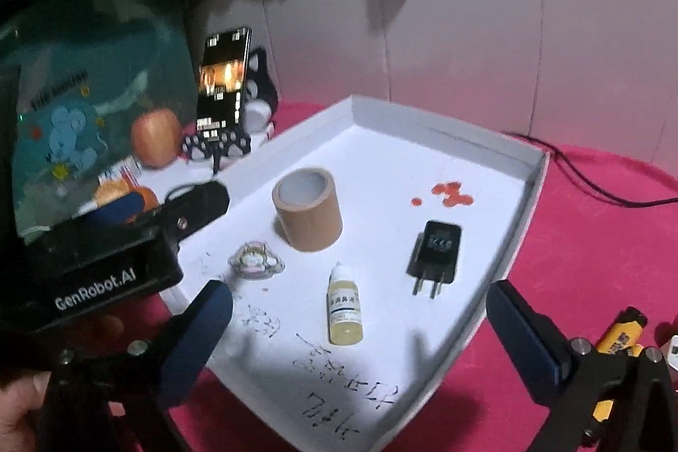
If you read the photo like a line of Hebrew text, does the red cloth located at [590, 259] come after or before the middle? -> before
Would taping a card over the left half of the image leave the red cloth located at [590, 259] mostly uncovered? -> yes
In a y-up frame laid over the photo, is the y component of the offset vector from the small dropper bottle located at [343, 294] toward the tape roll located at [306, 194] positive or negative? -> positive
